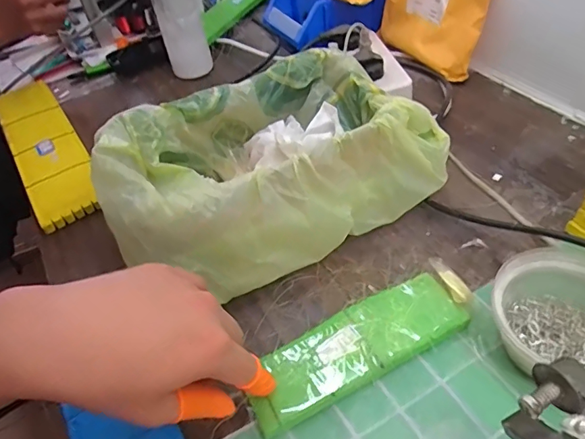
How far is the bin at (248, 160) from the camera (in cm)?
44.6
